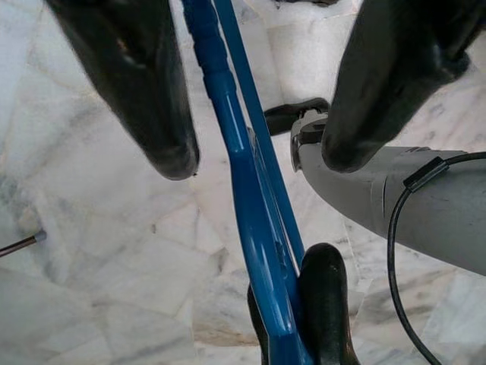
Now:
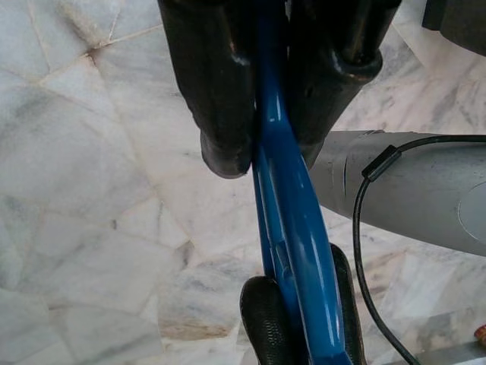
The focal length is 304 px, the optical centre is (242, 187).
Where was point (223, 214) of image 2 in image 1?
hidden
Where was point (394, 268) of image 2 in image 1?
[441, 287]
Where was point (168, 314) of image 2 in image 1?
[202, 319]
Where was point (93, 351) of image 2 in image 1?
[130, 349]
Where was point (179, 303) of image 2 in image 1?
[213, 308]
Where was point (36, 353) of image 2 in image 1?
[80, 346]
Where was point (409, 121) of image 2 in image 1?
[460, 131]
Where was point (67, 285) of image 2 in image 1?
[109, 284]
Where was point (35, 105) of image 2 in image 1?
[86, 115]
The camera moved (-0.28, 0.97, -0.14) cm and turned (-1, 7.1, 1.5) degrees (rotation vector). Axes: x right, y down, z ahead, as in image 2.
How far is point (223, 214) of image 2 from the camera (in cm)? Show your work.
In image 1: hidden, so can't triangulate
Depth ≈ 94.3 cm
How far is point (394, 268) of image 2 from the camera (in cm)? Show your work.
In image 1: (441, 287)
Lens distortion: small
With the camera's turn undone = (441, 287) rotated by (1, -7.1, -1.5) degrees = (392, 270)
Parallax in x = 392 − 394 = -2 px, too small to triangulate
Depth ≈ 123.3 cm
